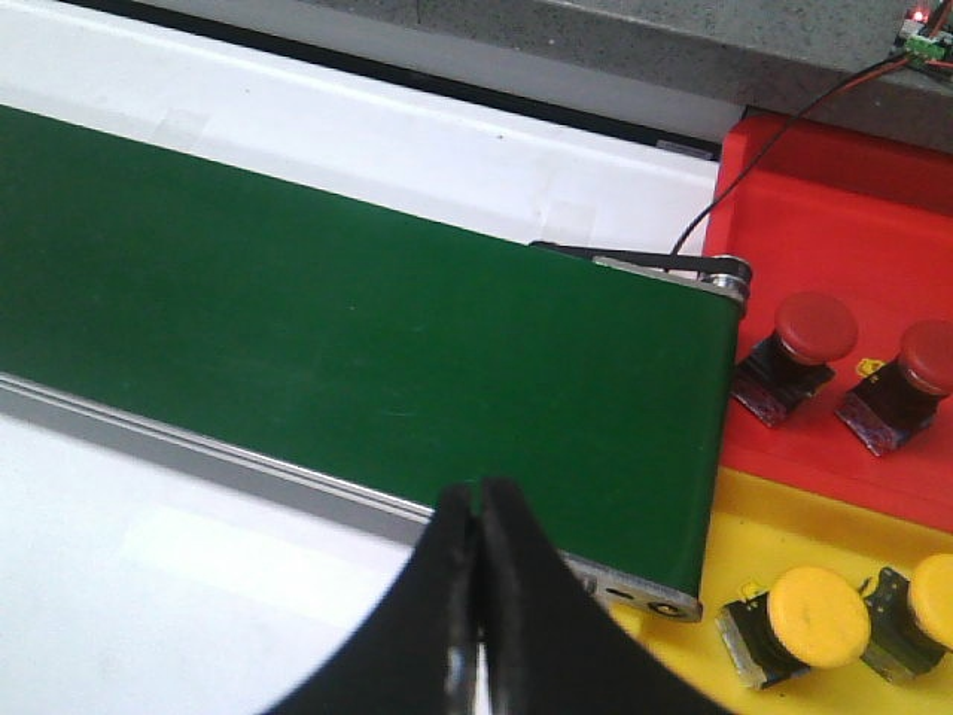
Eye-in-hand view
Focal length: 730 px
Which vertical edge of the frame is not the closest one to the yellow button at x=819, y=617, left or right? Left.
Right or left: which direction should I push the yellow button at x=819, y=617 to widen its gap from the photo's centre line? Right.
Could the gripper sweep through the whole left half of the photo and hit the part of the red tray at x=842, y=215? No.
